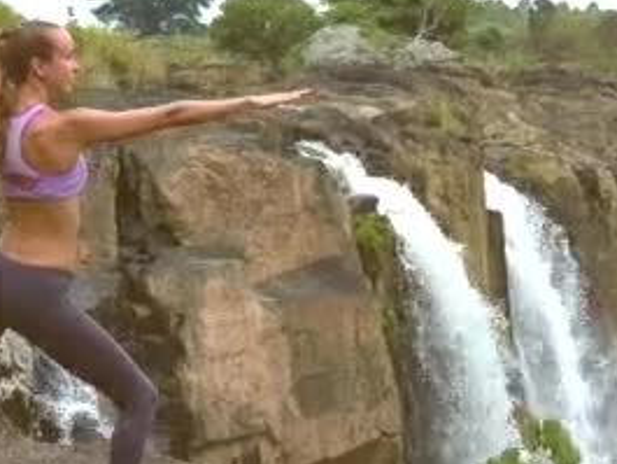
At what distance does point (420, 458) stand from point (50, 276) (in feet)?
27.1

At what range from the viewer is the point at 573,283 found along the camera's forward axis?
50.2 ft

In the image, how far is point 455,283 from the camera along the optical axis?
40.5ft

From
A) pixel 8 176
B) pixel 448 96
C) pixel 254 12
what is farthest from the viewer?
pixel 254 12

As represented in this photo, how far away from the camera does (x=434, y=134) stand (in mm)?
14065

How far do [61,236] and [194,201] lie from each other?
6667mm

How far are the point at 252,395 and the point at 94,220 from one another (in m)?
1.78

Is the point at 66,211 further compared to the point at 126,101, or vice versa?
the point at 126,101

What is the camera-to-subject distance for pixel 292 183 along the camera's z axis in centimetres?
1088

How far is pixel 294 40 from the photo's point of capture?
28.3 m

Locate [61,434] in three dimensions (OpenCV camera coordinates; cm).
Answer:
(-134, 110, 736)

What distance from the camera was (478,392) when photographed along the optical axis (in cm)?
1209

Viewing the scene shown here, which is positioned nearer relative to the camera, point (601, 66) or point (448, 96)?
point (448, 96)

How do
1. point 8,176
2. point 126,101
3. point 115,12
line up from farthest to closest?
point 115,12, point 126,101, point 8,176

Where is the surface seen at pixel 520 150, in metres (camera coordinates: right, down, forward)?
(2.56, -0.99, 16.23)

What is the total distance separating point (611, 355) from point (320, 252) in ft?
19.0

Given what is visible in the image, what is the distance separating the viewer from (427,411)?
1185 cm

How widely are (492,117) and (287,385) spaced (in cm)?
812

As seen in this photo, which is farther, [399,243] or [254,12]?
[254,12]

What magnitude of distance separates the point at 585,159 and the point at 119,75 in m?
6.21

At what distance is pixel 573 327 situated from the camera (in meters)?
15.1

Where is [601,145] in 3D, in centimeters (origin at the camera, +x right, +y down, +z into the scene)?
(381, -112, 1742)

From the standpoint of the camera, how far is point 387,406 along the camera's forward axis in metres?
10.8
